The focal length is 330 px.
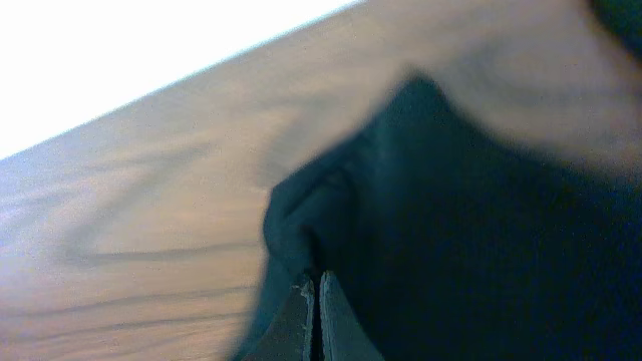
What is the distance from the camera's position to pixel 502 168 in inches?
4.63

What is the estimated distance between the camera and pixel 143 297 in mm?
157

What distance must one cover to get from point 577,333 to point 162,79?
0.794 ft

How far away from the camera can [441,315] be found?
0.11 m

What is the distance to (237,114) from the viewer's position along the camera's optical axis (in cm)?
18.1

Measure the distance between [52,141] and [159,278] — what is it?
0.573ft

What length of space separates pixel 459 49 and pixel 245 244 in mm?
129

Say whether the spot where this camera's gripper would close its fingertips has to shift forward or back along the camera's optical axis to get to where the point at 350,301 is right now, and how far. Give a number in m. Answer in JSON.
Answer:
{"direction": "forward", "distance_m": 0.026}

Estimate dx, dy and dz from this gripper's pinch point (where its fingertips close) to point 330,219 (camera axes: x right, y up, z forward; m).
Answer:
(0.005, 0.018, 0.042)

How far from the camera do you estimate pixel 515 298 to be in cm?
10.2

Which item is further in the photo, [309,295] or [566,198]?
[566,198]

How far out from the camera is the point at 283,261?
136 mm

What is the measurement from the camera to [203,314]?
141mm

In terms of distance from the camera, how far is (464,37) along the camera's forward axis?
0.472ft

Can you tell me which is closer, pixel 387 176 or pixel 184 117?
pixel 387 176

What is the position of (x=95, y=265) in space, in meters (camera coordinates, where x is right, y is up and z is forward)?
(-0.123, -0.048, 0.178)

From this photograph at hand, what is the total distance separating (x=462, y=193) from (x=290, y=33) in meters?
0.13

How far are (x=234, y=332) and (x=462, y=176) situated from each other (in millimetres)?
109

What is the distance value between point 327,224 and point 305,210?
1.2cm

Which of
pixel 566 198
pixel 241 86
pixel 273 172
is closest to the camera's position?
pixel 566 198

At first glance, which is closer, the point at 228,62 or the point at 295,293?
the point at 295,293

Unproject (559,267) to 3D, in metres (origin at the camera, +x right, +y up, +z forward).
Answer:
(0.075, -0.027, 0.100)

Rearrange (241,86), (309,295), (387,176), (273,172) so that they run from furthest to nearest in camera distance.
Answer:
1. (241,86)
2. (273,172)
3. (387,176)
4. (309,295)

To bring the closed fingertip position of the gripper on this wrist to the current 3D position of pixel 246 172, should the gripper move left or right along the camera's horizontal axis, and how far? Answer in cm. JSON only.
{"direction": "left", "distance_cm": 3.5}

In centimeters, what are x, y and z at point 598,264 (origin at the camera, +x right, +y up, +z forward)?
(8.4, -2.6, 9.7)

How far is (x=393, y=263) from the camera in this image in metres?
0.12

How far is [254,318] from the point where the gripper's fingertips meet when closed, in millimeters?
49
